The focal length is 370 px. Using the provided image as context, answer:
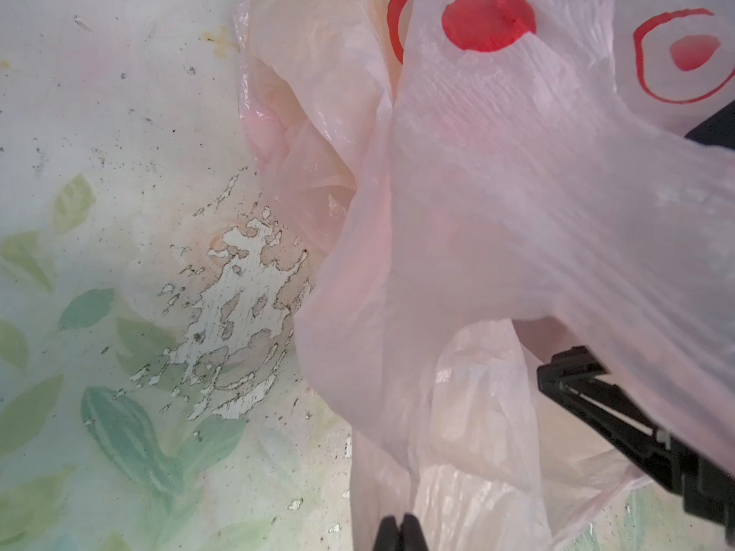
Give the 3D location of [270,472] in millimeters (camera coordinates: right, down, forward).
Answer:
(-53, 103, 199)

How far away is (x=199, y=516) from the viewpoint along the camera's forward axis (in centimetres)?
18.5

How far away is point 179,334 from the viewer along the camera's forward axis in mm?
208

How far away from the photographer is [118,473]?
182 millimetres

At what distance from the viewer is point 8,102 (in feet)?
0.724

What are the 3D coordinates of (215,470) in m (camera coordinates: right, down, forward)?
(-0.080, 0.098, 0.193)

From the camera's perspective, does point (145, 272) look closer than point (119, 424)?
No

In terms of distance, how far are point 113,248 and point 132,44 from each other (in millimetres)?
124

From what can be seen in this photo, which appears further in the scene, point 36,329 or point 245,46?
point 245,46

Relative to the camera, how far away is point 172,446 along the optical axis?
19.1 cm

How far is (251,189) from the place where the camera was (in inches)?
9.63

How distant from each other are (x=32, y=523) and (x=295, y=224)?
0.187 meters

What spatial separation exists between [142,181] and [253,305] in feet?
0.297

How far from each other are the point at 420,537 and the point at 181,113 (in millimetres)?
257

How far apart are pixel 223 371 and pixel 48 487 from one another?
0.086 metres

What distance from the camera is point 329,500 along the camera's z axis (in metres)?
0.203

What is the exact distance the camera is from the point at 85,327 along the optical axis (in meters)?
0.198

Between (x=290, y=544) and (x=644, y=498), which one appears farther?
(x=644, y=498)

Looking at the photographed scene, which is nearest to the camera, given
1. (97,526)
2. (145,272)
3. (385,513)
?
(385,513)

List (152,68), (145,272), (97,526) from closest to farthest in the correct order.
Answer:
(97,526) < (145,272) < (152,68)

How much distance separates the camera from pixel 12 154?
21.3 centimetres

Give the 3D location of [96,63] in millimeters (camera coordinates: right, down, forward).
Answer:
(-156, -114, 241)

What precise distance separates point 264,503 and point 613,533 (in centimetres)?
26.0
